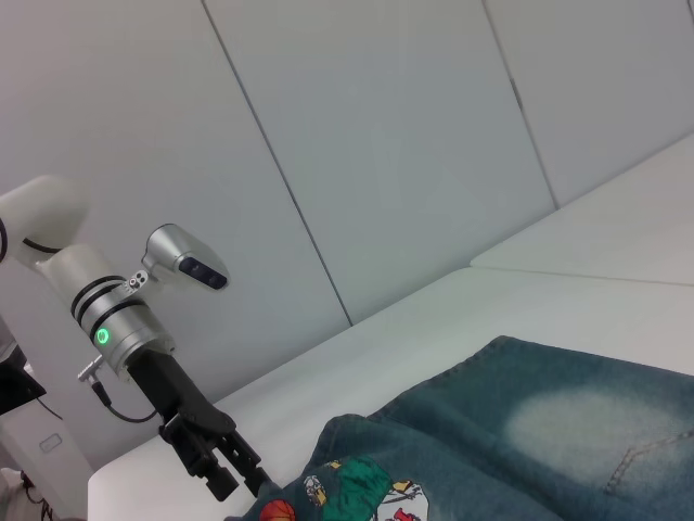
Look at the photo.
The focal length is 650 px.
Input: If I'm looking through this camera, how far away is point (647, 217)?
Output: 86 cm.
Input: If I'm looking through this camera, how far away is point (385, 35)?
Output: 95 cm.
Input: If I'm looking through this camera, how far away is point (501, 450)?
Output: 48 cm.
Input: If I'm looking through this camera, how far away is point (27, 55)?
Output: 80 cm.
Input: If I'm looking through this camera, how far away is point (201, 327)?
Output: 91 cm.
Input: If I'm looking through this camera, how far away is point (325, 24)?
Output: 92 cm.
